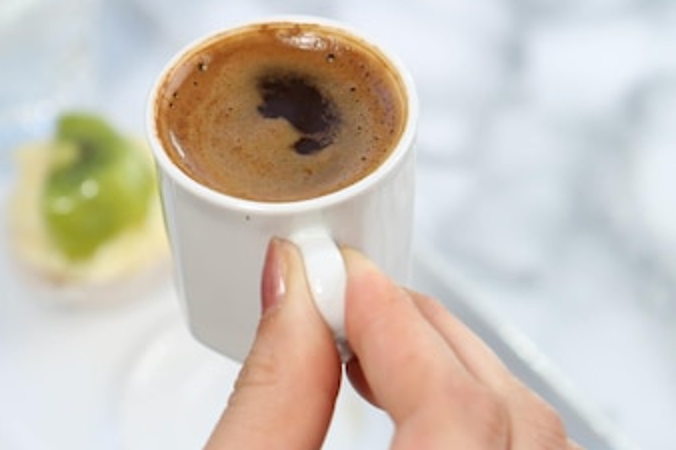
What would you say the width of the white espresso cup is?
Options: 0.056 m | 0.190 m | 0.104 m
0.056 m
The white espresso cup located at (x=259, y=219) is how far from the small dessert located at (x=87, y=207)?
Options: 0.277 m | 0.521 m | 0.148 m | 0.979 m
0.148 m
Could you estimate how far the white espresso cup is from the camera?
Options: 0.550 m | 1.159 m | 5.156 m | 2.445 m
0.550 m
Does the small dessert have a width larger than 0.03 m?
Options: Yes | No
Yes
